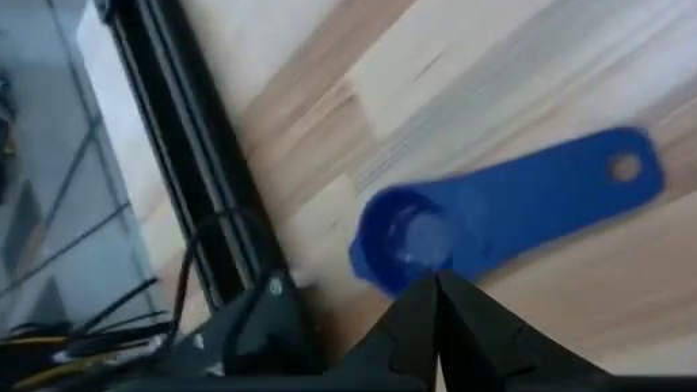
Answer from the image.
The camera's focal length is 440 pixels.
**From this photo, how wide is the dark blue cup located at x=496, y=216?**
approximately 3.6 cm

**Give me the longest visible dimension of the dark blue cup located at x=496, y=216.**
approximately 13.6 cm

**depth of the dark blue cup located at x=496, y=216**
approximately 17.2 cm

